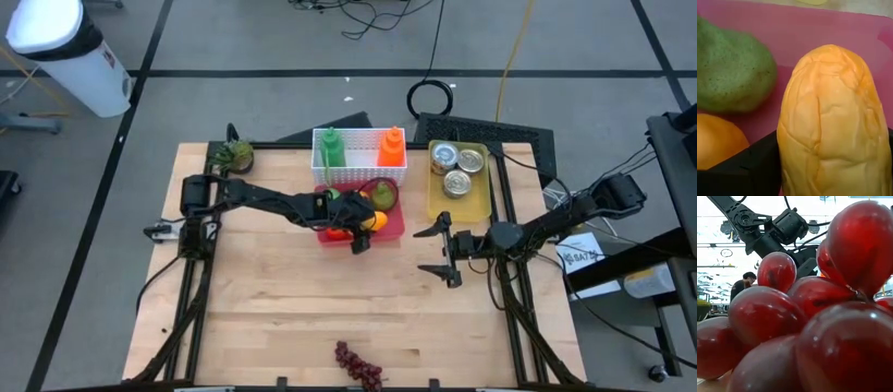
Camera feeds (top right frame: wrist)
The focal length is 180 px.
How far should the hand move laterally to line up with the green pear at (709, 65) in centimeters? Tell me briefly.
8cm to the left to line up with the green pear at (709, 65).
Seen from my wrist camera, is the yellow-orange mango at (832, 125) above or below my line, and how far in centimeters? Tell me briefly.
A correction of 2cm up.
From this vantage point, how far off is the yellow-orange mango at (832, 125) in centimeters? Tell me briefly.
Somewhere near 7cm.
